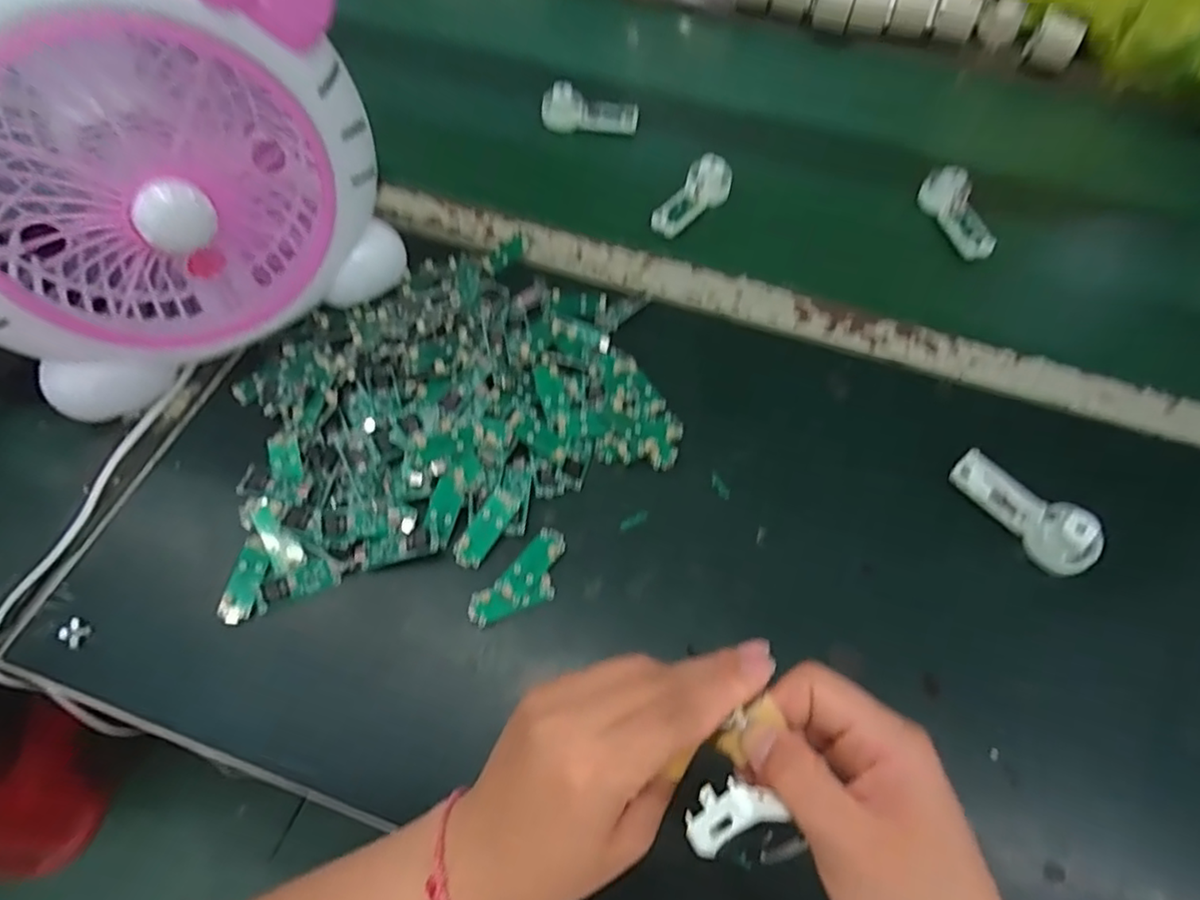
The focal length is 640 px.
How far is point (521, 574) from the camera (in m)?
0.391
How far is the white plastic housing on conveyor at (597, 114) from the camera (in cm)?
62.8
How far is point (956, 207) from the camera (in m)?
0.550
